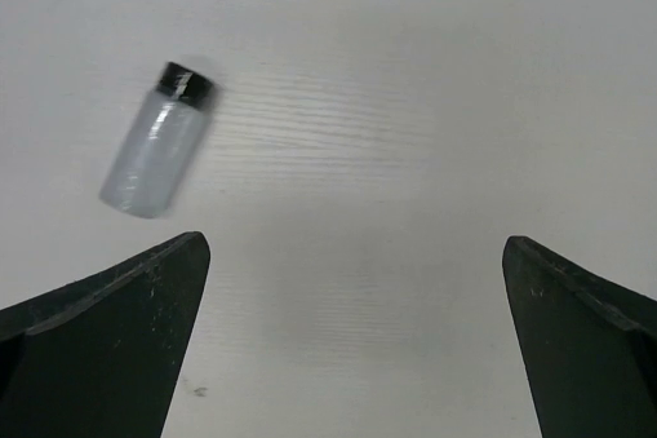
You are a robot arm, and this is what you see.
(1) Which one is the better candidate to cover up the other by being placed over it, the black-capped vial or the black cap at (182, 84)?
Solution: the black-capped vial
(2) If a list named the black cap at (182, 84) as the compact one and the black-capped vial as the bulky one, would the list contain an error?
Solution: no
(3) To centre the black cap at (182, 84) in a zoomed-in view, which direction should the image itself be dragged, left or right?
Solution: right
